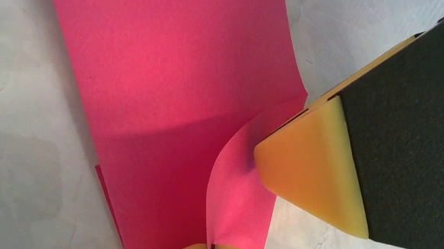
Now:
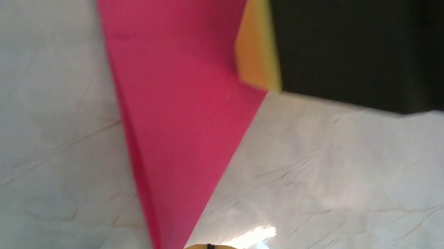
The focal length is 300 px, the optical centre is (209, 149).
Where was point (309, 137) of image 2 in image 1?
[319, 222]
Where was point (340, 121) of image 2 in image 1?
hidden
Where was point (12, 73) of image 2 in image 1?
out of view
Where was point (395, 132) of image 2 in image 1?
hidden
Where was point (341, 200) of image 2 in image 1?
out of view
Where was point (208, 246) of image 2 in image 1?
on the gripper
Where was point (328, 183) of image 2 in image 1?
out of view
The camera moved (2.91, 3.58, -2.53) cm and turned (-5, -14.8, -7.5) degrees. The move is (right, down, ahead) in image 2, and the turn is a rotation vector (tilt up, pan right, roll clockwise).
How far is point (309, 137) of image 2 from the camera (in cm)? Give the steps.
Match in image 1: (319, 222)
Lens distortion: small
With the camera's turn undone = (319, 222) rotated by (5, 14.8, 7.5) degrees = (404, 223)
Shift in x = 404 - 309 = 95 px
Pixels from centre = 404 - 209 = 195 px
Depth = (focal length · move right - pixels from centre · move ahead) / shift = (300 · 2.91 - 195 · (-2.53)) / 95 = (873 - (-493.35)) / 95 = 1366.35 / 95 = 14.4 cm
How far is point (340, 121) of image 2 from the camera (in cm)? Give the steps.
Match in image 1: hidden, so can't triangulate
Estimated depth ≈ 15.1 cm
